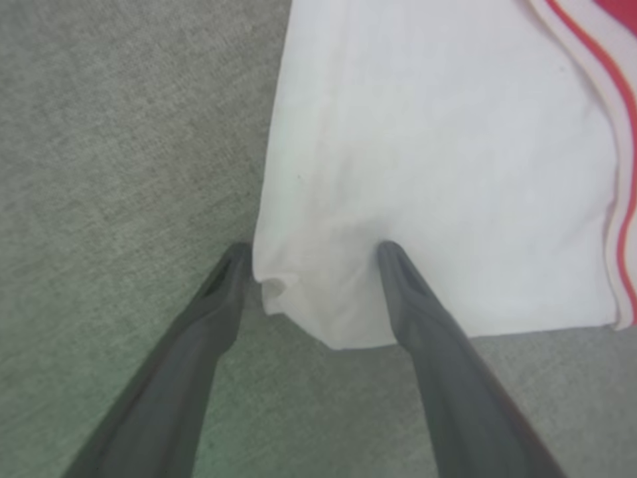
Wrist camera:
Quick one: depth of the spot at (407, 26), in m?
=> 0.090
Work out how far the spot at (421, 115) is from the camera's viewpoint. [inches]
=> 3.7
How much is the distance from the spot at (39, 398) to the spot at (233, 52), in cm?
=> 10.9
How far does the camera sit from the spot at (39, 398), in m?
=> 0.088
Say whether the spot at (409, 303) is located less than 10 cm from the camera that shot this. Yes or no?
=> yes
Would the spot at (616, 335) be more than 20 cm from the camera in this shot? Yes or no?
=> no
